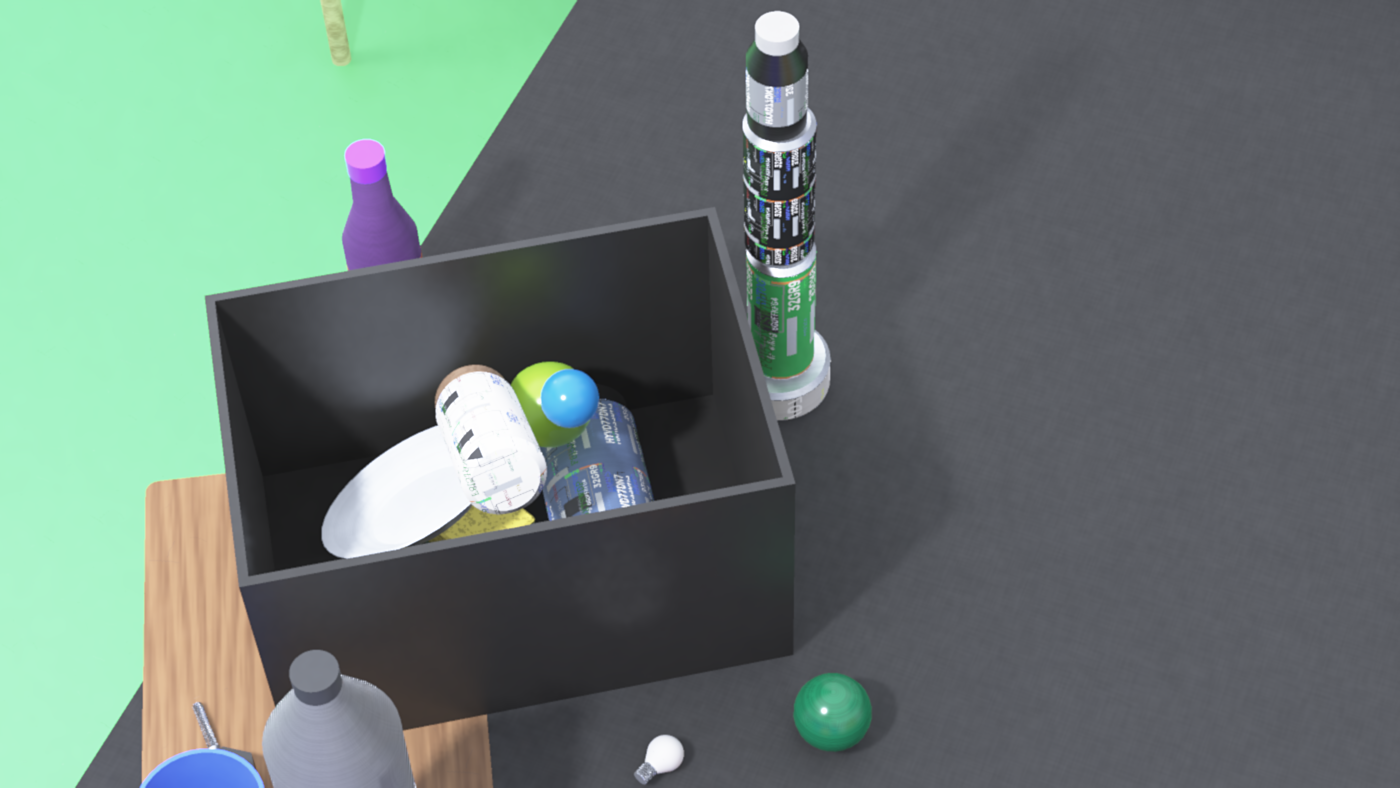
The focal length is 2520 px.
Input: Under 14 feet from the camera, the bolt located at (205, 726)?
Output: Yes.
Input: Give the depth of the surface at (1386, 659) relative to the camera. No need to be exact. Reply in plain English.
Output: The depth of the surface at (1386, 659) is 6 feet.
Input: What's the straight distance from the can located at (782, 315) over to the bulb located at (660, 758)? No need to be exact. Reply in plain English.
Output: The Euclidean distance from the can located at (782, 315) to the bulb located at (660, 758) measures 1 foot.
Input: Compute the norm of the vector from the surface at (377, 38) to the ball located at (832, 712). No need to be exact. Reply in plain English.
Output: Measured in 3D, the distance from the surface at (377, 38) to the ball located at (832, 712) is 7 feet.
Input: I'd like the distance from the camera to the can located at (782, 315). No need to be exact. Reply in plain English.
Output: The can located at (782, 315) sits 6 feet from the camera.
Input: Compare the depth of the ball located at (832, 712) and the surface at (214, 462); which is closer to the camera? Reply in plain English.
Output: Looking at the ball located at (832, 712) and the surface at (214, 462), the camera sits closer to the ball located at (832, 712).
